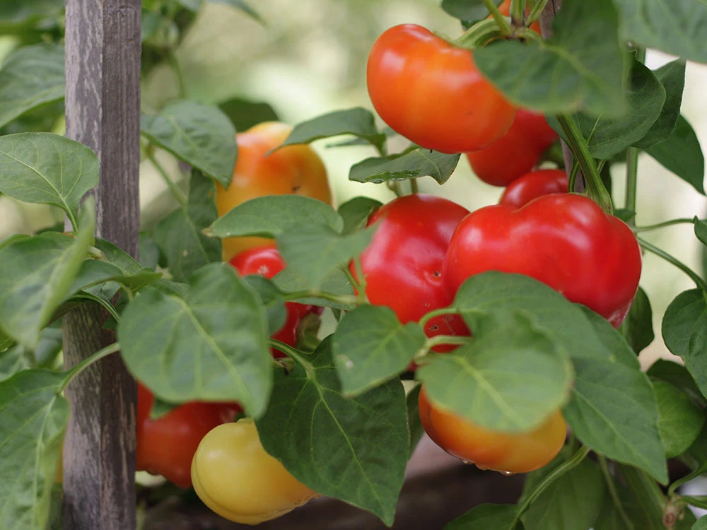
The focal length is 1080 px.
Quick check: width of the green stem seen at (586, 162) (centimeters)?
0.7 centimeters.

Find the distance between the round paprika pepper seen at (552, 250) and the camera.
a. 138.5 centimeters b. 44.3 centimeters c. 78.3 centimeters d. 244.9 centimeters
b

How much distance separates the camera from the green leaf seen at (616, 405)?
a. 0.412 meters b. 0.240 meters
a

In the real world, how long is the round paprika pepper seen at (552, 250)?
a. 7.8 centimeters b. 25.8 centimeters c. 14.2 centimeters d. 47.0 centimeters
a

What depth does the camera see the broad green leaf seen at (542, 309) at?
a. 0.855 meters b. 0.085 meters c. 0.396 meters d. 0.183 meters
c

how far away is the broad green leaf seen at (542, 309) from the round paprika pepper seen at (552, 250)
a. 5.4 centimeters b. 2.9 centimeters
a

